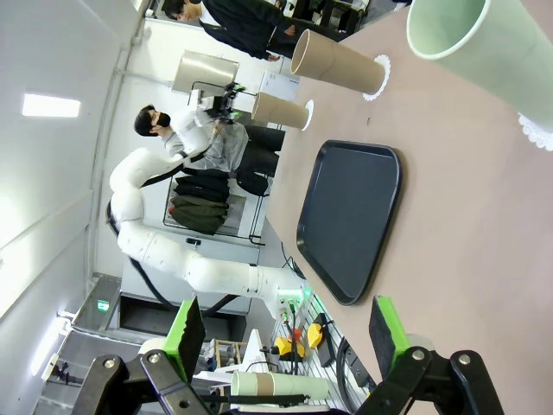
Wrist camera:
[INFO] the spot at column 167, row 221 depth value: 4.28 metres.
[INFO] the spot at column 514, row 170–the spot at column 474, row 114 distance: 0.09 metres.
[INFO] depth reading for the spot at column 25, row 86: 1.72 metres.
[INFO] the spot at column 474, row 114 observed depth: 0.30 metres.
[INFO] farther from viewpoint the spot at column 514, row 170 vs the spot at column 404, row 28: The spot at column 404, row 28.
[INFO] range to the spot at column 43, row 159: 2.32 metres.
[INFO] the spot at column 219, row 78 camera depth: 3.96 metres.
